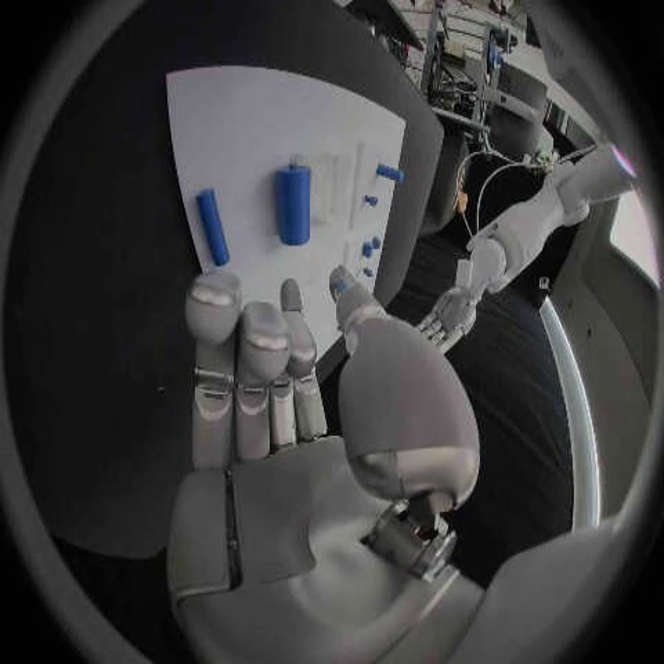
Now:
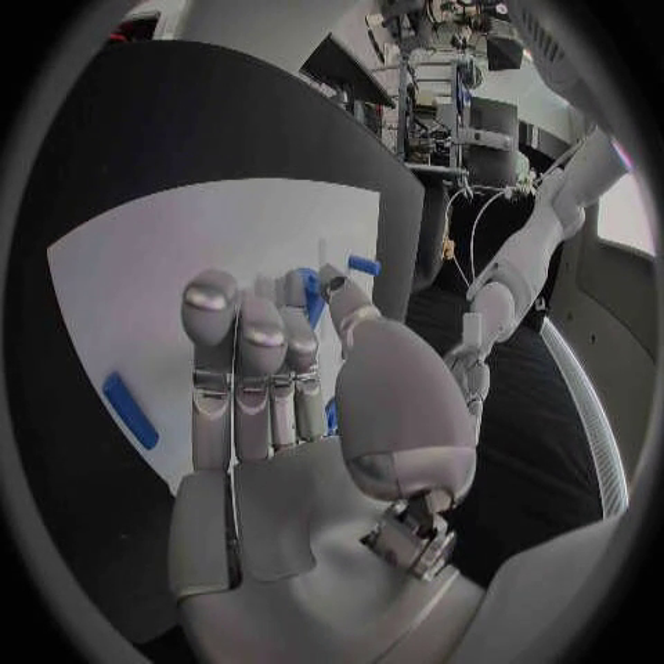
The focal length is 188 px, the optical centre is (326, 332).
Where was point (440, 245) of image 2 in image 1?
[453, 194]
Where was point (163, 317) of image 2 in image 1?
[244, 160]
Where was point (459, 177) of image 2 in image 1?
[481, 132]
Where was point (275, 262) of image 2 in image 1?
[327, 147]
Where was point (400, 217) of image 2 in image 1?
[419, 149]
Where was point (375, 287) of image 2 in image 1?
[392, 202]
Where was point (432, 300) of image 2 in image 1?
[438, 248]
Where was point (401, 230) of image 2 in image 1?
[419, 161]
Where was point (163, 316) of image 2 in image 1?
[245, 159]
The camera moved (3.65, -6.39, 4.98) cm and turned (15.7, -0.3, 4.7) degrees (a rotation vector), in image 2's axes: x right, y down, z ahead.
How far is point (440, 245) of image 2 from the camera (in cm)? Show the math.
Same point in image 1: (453, 194)
Lens distortion: too large to triangulate
Depth ≈ 125.2 cm
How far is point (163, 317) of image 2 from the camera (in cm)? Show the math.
Same point in image 1: (244, 160)
Lens distortion: too large to triangulate
Depth ≈ 10.1 cm
